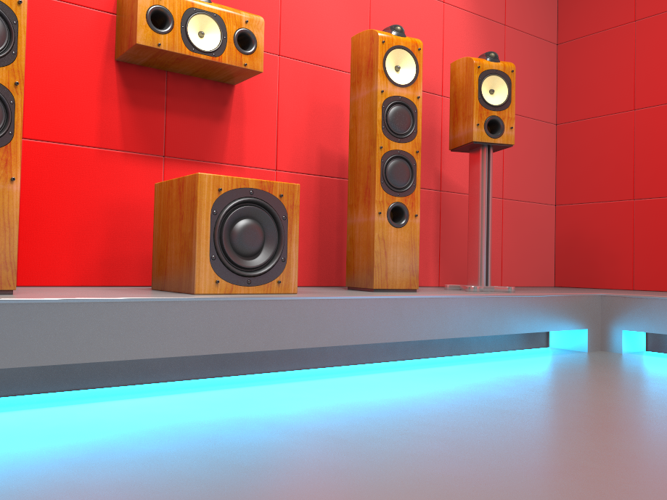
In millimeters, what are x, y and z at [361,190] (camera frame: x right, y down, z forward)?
(109, -235, 2534)

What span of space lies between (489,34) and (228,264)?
7.86 ft

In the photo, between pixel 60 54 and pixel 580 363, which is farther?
pixel 580 363

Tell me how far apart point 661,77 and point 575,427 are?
2.71 m

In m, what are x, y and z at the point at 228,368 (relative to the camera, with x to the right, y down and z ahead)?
(-0.32, 0.36, 1.97)

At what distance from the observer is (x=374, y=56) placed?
247 centimetres

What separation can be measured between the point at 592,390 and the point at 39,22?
2.15m

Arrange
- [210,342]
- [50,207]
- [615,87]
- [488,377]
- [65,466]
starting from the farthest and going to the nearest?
[615,87] → [50,207] → [488,377] → [210,342] → [65,466]

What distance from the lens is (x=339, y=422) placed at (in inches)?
55.6

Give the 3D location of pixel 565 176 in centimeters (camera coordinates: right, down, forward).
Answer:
(141, -44, 390)

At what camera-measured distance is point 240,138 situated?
2.66 metres

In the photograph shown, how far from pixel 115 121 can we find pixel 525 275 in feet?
8.09

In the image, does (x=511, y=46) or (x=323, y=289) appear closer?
(x=323, y=289)

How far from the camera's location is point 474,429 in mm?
1373

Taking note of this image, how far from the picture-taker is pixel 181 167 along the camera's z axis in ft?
8.24

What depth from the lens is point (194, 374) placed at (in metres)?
1.91

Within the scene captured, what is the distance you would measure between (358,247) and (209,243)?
779 millimetres

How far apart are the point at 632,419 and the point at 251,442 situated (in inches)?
35.4

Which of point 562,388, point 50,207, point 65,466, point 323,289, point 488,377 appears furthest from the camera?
point 323,289

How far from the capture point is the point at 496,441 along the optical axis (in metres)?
1.28

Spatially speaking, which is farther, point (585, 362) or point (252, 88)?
point (252, 88)

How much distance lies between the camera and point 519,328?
2488 mm

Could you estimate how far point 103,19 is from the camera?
2339mm
